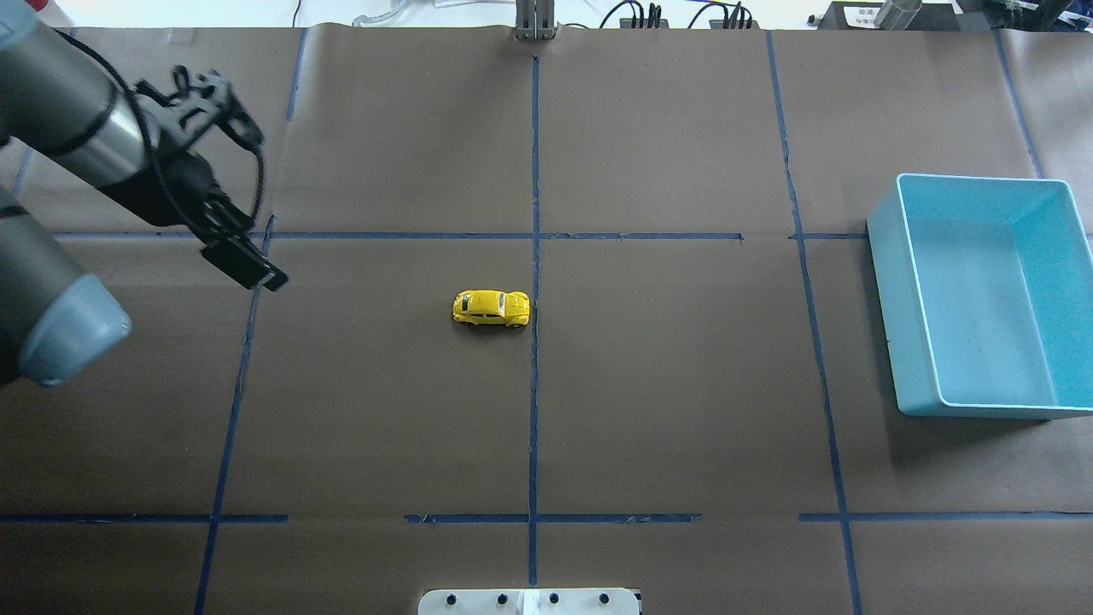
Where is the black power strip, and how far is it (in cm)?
(624, 15), 118.3 cm
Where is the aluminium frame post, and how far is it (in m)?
(534, 20), 0.991 m
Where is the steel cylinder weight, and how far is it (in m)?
(893, 14), 1.076 m
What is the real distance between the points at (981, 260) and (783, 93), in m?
0.397
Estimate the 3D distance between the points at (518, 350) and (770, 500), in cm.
38.3
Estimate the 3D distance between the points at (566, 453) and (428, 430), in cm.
18.7
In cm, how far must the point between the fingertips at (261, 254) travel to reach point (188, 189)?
14.0
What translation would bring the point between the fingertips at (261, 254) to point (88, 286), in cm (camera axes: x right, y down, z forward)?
-2.7, 4.1, -20.5
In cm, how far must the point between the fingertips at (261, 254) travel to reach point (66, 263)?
21.6
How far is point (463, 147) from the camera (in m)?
0.950
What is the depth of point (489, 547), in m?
0.741
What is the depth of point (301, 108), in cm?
97.5
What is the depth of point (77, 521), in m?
0.750
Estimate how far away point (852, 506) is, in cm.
76.5
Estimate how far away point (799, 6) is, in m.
1.202
